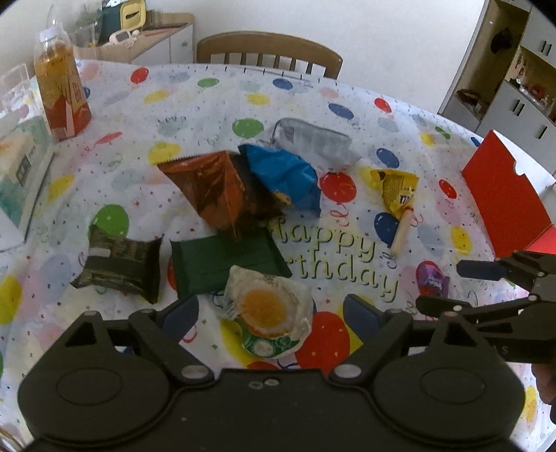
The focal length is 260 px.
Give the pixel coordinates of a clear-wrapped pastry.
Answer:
[268,309]

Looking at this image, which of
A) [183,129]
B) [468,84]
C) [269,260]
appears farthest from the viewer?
[468,84]

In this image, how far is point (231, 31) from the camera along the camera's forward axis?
2.728 ft

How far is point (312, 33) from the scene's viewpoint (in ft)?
2.758

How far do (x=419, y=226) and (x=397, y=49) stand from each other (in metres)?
1.100

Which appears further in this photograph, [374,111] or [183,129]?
[374,111]

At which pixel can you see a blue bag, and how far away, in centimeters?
(281, 174), 21.1 centimeters

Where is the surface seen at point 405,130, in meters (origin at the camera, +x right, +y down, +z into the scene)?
(0.241, -0.197, 0.403)

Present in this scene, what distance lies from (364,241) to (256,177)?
0.118 m

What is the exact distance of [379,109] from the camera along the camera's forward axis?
1.429 feet

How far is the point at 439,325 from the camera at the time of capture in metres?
0.076

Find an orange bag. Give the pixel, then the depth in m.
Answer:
[209, 188], 0.198 m

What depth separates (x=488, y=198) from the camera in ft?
0.964

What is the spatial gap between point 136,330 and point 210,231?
5.82 inches

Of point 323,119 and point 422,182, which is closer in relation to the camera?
point 422,182

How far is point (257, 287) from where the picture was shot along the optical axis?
16.7cm

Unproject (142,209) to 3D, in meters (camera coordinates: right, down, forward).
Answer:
(-0.123, -0.026, 0.221)

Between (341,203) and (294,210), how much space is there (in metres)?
0.054

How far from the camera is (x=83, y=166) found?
0.239 m

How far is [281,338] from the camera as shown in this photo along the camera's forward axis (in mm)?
154

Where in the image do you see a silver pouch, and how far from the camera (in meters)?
[313, 143], 0.285 meters
